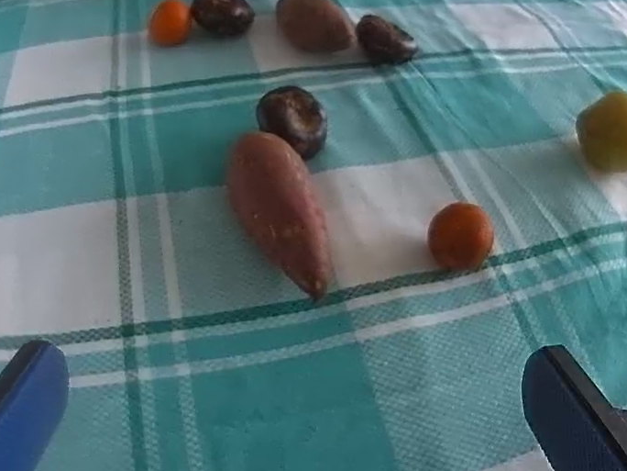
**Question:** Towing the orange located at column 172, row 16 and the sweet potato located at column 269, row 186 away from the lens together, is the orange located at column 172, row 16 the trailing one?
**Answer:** No.

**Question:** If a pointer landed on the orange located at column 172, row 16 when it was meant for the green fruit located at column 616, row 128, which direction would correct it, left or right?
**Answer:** Right.

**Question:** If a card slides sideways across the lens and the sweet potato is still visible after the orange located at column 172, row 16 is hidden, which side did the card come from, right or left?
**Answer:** Left.

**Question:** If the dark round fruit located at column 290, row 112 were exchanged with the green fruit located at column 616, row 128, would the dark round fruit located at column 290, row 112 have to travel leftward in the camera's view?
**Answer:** No.

